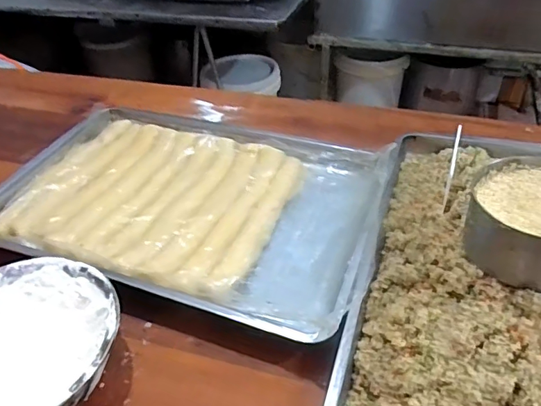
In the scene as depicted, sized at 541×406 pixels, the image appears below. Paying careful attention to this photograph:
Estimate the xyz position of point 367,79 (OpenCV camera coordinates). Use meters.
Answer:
(0.388, -0.492, 1.930)

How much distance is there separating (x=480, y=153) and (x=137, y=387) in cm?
58.6

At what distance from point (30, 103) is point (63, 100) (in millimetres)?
72

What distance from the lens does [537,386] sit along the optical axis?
19.43 inches

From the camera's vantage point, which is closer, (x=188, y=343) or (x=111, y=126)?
(x=188, y=343)

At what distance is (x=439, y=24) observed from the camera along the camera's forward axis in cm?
169.5

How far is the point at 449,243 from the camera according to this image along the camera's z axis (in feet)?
1.948

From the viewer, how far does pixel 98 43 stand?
2165 mm

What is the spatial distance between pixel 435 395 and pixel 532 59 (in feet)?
4.876

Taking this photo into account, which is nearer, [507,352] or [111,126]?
[507,352]

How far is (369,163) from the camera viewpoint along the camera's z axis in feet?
2.598

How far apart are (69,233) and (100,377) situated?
25.0cm

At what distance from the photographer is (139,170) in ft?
2.734

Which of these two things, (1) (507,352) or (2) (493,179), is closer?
(1) (507,352)

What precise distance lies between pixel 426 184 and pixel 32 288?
1.802 ft

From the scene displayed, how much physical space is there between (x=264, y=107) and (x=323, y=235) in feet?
1.464

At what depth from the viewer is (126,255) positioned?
666 mm

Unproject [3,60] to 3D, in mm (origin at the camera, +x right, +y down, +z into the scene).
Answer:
(-859, -457, 1549)

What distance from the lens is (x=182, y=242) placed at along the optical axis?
67.8 cm

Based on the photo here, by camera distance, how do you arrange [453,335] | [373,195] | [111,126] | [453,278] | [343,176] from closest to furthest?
[453,335], [453,278], [373,195], [343,176], [111,126]

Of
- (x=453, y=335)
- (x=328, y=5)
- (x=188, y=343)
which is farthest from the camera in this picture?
(x=328, y=5)

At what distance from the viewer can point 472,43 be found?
1629 millimetres

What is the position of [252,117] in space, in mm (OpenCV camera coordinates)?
(-38, -178, 998)
